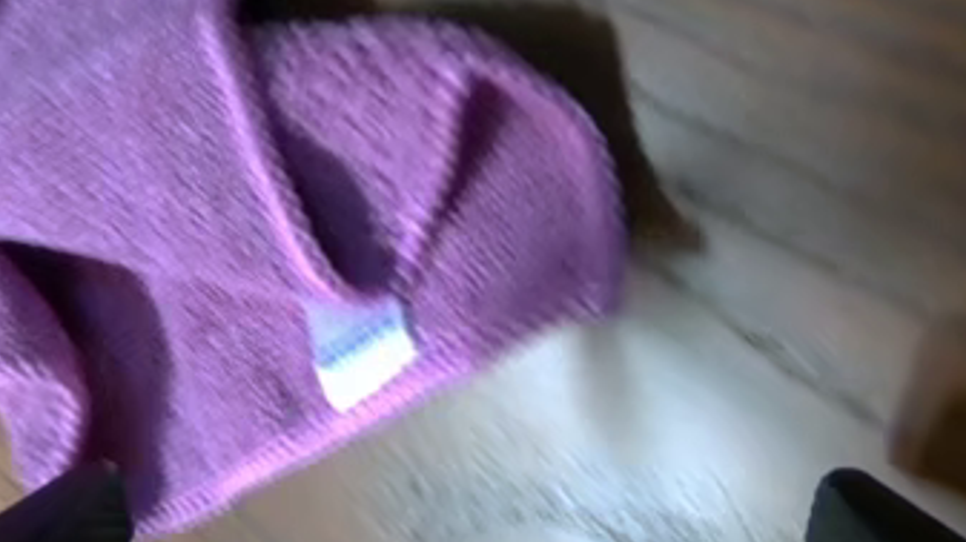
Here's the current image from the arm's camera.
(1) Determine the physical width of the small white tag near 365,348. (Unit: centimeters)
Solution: 1.3 centimeters
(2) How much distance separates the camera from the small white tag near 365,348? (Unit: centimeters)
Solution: 13.5 centimeters
